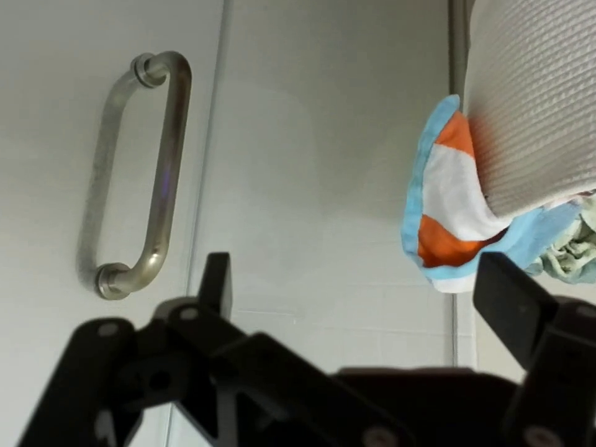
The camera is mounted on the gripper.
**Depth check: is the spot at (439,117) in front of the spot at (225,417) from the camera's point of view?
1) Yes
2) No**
2

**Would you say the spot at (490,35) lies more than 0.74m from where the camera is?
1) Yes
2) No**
2

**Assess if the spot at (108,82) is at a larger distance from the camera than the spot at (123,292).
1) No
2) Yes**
2

